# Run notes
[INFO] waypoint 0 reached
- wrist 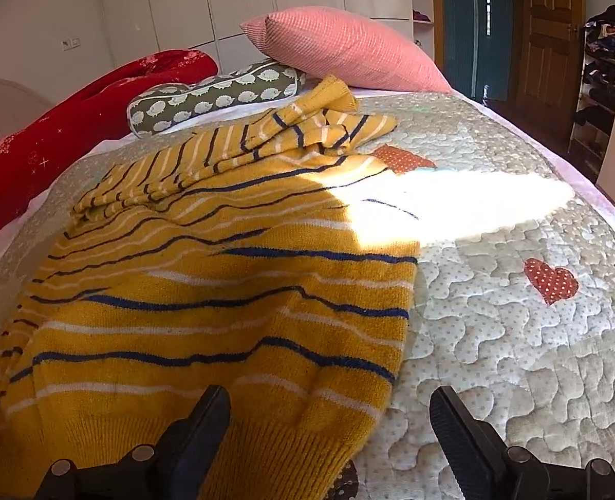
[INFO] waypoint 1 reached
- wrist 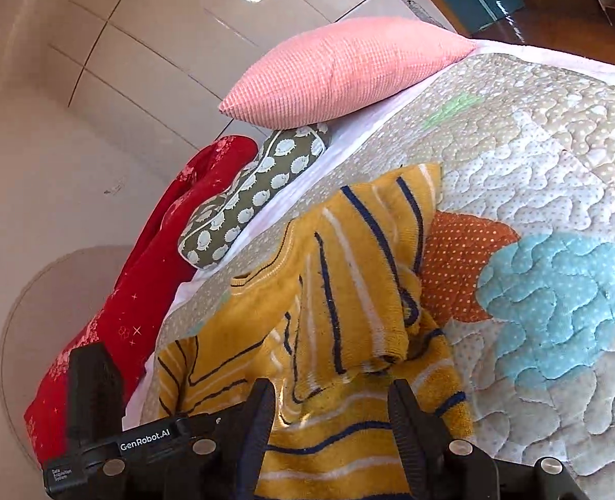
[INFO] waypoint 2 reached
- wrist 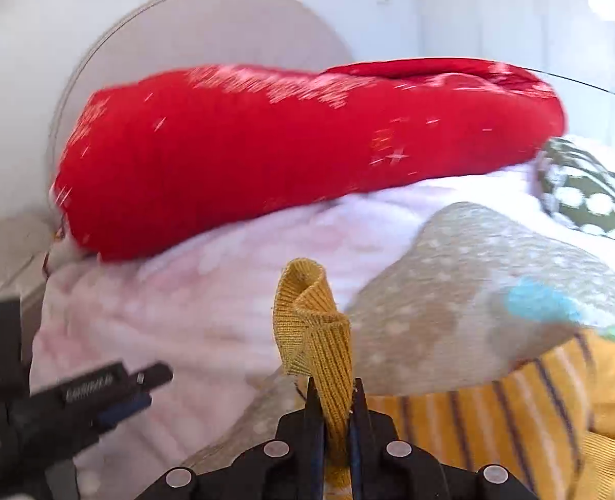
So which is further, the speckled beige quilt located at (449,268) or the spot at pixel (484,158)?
the spot at pixel (484,158)

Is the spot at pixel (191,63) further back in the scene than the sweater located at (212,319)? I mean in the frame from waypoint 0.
yep

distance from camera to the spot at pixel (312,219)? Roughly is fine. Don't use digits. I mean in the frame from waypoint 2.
nineteen inches

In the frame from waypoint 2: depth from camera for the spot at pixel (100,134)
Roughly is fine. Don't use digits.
fifteen inches

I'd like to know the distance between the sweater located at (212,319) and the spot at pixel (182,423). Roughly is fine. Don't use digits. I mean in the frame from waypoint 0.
four inches

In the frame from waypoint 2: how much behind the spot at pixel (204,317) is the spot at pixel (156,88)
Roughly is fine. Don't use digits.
five inches

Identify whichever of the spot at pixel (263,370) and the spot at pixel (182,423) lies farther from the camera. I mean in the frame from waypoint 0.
the spot at pixel (263,370)

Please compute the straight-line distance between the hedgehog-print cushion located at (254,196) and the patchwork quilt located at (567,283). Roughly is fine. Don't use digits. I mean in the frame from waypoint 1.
twenty-three inches

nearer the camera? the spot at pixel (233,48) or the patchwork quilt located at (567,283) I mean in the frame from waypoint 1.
the patchwork quilt located at (567,283)

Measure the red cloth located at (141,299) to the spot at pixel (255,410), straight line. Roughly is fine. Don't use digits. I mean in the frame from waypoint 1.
thirty-one inches

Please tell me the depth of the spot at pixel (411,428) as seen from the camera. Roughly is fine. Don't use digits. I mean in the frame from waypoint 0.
five inches

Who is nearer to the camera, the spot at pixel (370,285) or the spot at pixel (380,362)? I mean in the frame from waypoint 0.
the spot at pixel (380,362)

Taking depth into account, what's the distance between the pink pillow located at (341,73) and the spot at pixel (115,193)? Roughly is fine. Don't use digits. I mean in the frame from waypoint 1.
eighty-three inches

